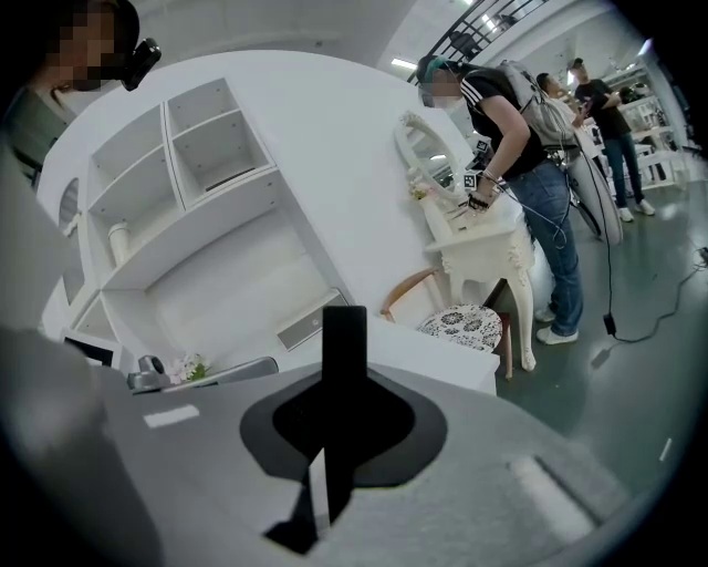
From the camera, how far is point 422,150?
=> 94.8 cm
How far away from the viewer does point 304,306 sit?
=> 65.8 cm
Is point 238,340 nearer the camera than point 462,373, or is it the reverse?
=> Point 462,373
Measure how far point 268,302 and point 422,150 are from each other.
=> 133.3 cm
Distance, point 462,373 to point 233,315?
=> 71.1 cm
